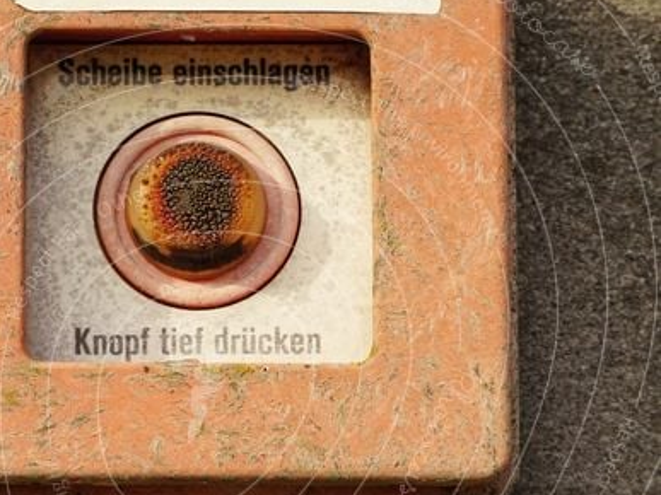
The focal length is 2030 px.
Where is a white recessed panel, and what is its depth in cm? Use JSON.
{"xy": [183, 86], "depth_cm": 42.0}
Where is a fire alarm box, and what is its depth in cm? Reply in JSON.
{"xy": [200, 178], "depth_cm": 41.0}
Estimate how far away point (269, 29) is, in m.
0.409
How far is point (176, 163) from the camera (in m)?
0.412
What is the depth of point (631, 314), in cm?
46.8
